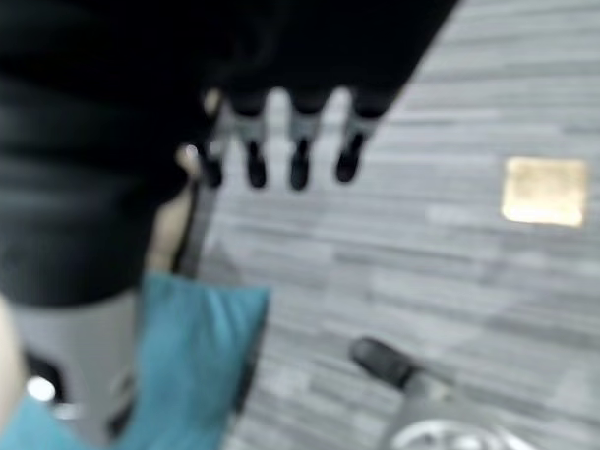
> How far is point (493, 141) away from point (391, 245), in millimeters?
I'd say 262 millimeters.
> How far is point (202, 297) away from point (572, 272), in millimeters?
I'd say 613 millimeters.
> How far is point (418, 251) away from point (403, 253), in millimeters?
I'd say 26 millimeters.
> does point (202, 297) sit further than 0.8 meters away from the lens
No
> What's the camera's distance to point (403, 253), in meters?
Estimated at 0.601 meters.
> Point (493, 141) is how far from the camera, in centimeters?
Depth: 60.0 centimeters.
